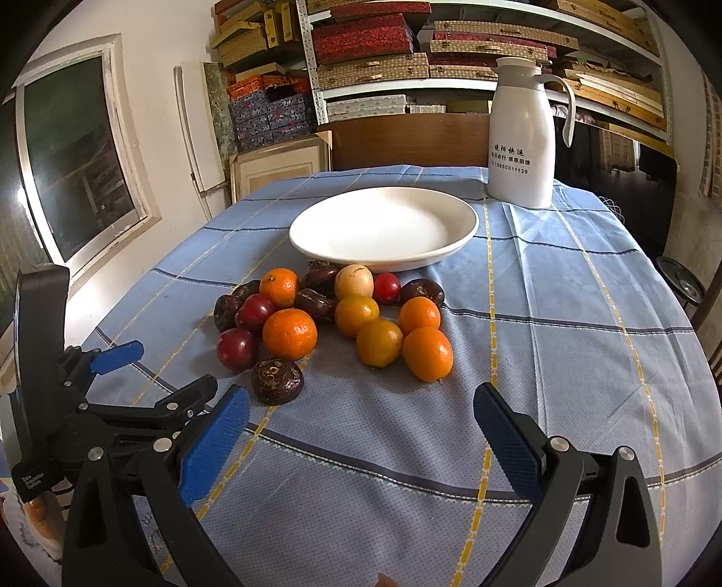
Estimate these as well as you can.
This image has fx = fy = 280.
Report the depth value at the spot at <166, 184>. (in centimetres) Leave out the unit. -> 106.8
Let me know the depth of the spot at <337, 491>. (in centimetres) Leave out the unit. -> 14.2
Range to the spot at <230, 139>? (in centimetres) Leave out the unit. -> 135.2
